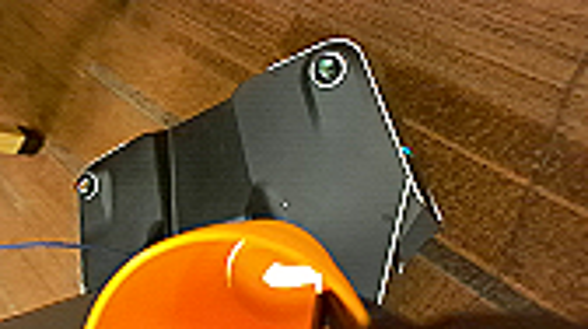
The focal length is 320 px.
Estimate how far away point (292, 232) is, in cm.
15.9
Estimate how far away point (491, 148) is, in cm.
63.3
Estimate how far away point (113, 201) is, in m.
0.632
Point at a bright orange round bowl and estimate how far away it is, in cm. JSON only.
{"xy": [218, 274], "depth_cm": 15.1}
